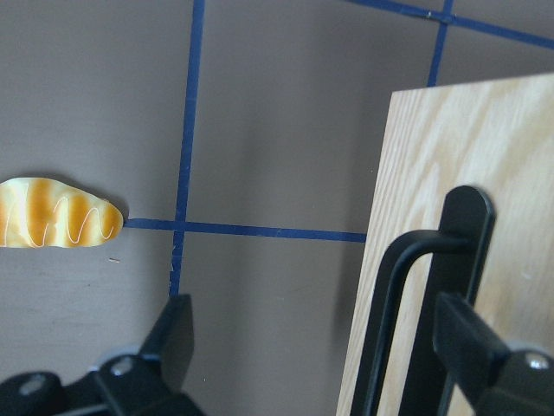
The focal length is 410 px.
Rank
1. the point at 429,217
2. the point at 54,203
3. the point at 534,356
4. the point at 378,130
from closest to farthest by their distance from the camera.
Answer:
1. the point at 534,356
2. the point at 429,217
3. the point at 54,203
4. the point at 378,130

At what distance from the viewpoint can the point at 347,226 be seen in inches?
17.15

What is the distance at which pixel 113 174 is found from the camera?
1.206 feet

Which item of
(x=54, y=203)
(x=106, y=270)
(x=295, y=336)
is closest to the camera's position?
(x=54, y=203)

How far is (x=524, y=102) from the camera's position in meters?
0.159

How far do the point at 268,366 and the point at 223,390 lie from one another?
55mm

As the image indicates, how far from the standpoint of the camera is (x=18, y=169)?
34.8 centimetres

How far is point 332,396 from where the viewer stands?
0.480 metres

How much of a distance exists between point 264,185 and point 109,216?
145 millimetres

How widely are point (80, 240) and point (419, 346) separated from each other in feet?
0.954

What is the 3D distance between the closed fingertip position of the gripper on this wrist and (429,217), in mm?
86

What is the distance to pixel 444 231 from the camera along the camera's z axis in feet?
0.600

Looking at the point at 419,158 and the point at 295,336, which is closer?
the point at 419,158

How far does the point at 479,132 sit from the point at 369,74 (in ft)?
0.803

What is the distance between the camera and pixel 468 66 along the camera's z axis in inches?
16.83

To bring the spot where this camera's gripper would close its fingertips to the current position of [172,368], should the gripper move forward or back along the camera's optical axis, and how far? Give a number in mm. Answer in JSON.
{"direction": "back", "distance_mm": 40}

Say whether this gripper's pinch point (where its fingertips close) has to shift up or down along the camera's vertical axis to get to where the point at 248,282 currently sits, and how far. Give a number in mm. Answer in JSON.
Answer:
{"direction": "down", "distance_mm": 40}

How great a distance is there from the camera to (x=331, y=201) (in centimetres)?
42.5

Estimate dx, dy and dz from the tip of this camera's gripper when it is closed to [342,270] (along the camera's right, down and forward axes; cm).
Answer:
(5.3, 3.2, 28.7)

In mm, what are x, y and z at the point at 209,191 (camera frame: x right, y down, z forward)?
(-72, -14, 392)

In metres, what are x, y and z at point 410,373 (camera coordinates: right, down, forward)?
(0.061, 0.081, 0.196)

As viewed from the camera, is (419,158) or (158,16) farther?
(158,16)

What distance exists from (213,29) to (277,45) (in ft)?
0.195

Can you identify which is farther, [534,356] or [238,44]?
[238,44]

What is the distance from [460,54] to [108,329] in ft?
1.492

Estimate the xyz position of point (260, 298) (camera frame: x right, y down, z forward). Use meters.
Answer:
(-0.025, 0.098, 0.431)

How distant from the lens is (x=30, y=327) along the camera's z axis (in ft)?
1.250
